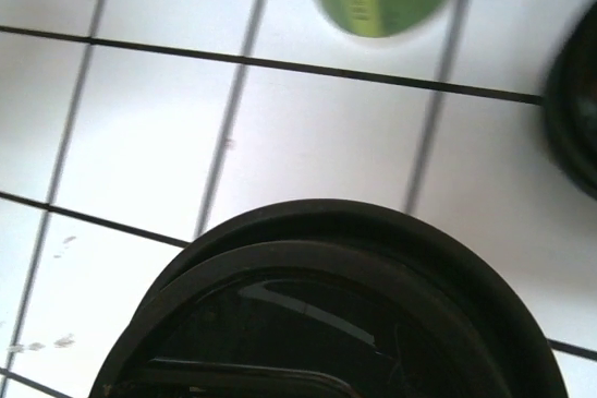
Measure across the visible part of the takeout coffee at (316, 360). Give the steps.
Real size ≈ 7.3 cm
Edges: (106, 360), (555, 360)
Apparent size = 555 - 106 = 449 px
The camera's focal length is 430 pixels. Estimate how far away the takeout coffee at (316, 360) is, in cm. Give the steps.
Depth = focal length * real size / apparent size = 430 * 7.3 / 449 = 7.0 cm
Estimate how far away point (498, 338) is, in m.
0.067
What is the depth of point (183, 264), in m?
0.090
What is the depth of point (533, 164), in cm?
18.3
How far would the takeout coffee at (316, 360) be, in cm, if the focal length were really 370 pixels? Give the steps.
Depth = focal length * real size / apparent size = 370 * 7.3 / 449 = 6.0 cm
